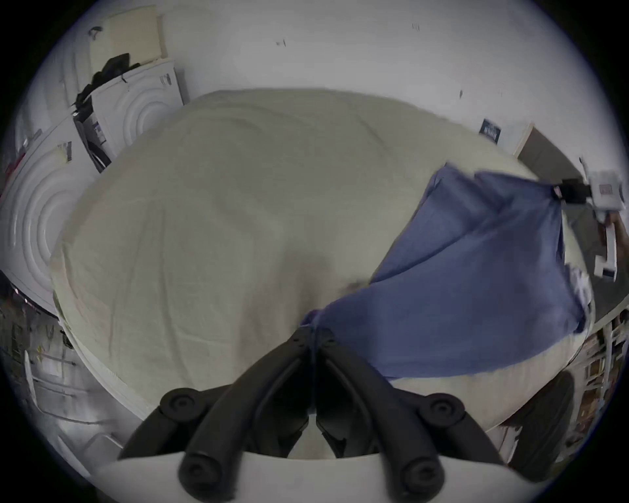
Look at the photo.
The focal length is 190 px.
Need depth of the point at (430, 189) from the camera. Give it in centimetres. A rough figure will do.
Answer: 23 centimetres
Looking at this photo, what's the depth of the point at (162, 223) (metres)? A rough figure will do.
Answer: 0.19 metres
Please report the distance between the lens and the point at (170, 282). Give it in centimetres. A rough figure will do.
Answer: 15 centimetres
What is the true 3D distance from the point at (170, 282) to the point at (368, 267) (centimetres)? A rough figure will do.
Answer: 20 centimetres
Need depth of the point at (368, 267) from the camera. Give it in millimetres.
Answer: 170 millimetres
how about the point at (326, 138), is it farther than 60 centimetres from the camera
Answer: No
